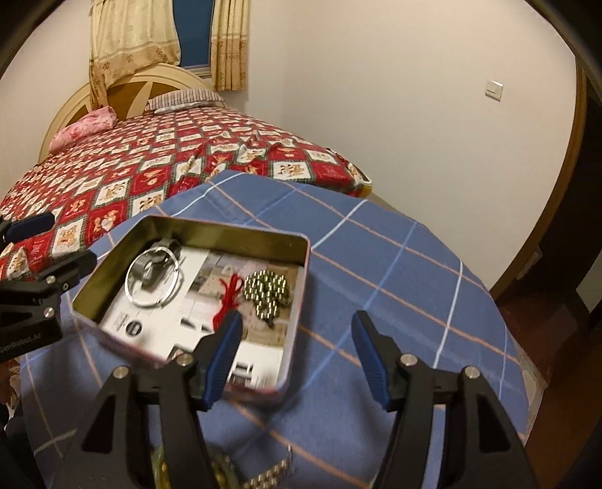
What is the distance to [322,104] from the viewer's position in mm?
1579

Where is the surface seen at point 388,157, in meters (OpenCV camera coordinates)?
(0.600, -0.632, 1.277)

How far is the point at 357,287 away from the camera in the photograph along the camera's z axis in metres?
0.238

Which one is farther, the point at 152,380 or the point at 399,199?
the point at 399,199

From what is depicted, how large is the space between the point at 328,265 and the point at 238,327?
0.170 m

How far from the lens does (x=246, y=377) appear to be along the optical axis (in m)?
0.156

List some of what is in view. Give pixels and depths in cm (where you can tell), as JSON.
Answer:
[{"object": "polished silvery metal bangle", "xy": [130, 290]}, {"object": "tabletop cloth", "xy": [395, 271], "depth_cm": 25.7}, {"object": "tin", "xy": [297, 301]}]

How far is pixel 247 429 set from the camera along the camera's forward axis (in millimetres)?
130

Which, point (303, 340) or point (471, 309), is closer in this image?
point (303, 340)

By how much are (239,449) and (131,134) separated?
1259mm

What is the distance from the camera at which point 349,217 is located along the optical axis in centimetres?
32.7

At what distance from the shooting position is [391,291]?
23.5 centimetres

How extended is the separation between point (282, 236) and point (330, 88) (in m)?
1.788

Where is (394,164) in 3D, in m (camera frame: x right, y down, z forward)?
(0.632, -0.577, 1.254)

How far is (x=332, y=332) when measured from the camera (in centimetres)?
19.7

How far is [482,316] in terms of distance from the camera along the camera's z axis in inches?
7.98

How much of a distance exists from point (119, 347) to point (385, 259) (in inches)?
11.62

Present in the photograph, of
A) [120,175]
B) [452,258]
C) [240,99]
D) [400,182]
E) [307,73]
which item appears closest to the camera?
[452,258]
